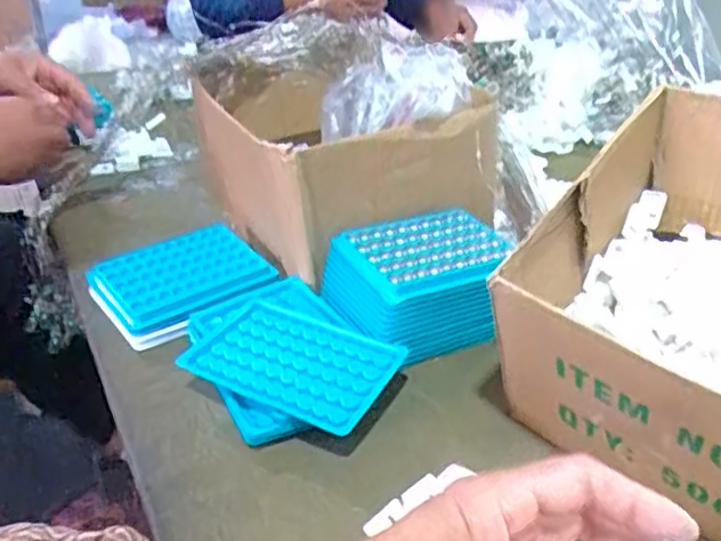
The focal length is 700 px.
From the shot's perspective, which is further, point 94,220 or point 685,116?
point 94,220

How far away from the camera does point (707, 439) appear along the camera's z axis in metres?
0.34

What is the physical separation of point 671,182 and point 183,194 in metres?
0.48

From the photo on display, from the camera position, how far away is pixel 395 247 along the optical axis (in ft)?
1.77

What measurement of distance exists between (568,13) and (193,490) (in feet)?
3.05

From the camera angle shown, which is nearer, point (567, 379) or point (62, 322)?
point (567, 379)

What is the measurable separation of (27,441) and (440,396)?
44.4cm

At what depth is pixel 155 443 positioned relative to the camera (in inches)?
17.45

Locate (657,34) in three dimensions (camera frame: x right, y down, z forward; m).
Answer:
(0.428, -0.339, 1.006)

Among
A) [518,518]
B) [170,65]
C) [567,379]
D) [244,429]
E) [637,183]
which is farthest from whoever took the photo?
[170,65]

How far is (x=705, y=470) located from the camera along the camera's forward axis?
0.36 m

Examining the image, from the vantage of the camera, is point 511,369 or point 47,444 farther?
point 47,444

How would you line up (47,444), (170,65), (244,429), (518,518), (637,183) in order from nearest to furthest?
(518,518)
(244,429)
(637,183)
(47,444)
(170,65)

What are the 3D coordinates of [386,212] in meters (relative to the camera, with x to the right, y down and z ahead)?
(0.020, -0.046, 0.556)

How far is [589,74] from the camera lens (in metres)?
1.04

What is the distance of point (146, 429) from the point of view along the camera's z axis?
18.02 inches

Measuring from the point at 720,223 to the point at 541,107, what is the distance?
54.5cm

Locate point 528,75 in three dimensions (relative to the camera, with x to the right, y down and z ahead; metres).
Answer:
(0.250, -0.289, 1.036)

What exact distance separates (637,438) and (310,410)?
19.2 cm

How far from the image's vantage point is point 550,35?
1.26 m

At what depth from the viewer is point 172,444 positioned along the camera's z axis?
0.44 meters

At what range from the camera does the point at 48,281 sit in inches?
29.67

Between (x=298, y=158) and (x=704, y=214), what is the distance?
291 millimetres
